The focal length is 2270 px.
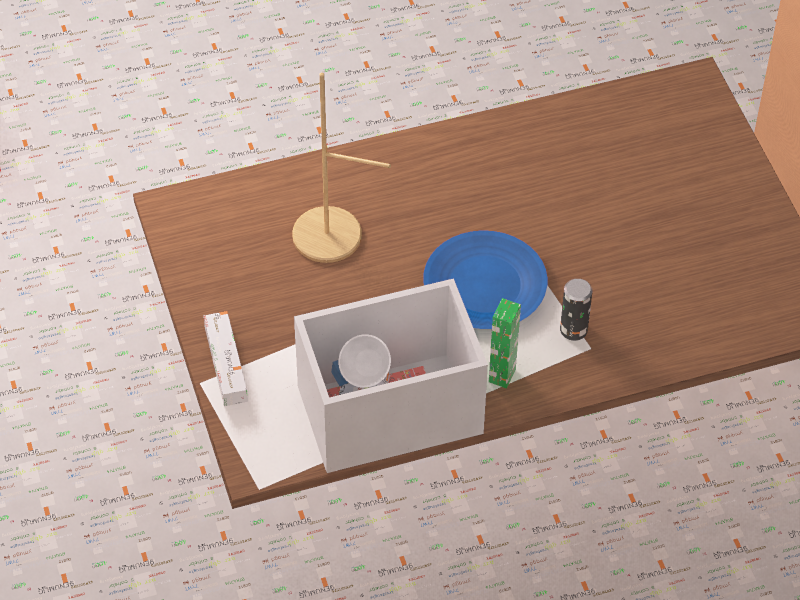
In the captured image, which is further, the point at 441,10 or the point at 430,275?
the point at 441,10

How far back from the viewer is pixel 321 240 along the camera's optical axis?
4.433 metres

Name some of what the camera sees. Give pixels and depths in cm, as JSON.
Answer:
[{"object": "box", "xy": [504, 343], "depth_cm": 413.2}]

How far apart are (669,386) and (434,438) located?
1.524 feet

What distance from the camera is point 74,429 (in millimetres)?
5135

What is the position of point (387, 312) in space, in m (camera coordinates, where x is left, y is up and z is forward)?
(0.023, -0.023, 4.119)

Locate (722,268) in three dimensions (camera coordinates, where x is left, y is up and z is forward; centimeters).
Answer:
(-62.8, 6.1, 441.5)

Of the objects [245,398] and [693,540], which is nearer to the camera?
[245,398]

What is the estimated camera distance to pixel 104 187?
5563 mm

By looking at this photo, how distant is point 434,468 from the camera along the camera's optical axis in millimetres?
5078

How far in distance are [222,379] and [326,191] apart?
1.393 feet

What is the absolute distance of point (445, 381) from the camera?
4006mm

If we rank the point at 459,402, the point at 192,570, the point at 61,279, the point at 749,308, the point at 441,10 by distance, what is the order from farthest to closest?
1. the point at 441,10
2. the point at 61,279
3. the point at 192,570
4. the point at 749,308
5. the point at 459,402

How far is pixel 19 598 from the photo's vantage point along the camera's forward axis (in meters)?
4.873

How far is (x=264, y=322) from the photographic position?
14.208ft

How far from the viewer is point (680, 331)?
14.184 ft

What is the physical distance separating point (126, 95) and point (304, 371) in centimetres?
184.3

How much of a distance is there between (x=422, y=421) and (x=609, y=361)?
0.418 meters
